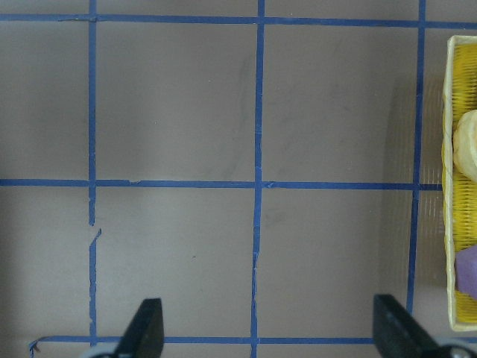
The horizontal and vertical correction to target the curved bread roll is 29.0 cm right and 8.7 cm up.
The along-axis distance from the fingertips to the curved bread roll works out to 32.2 cm.
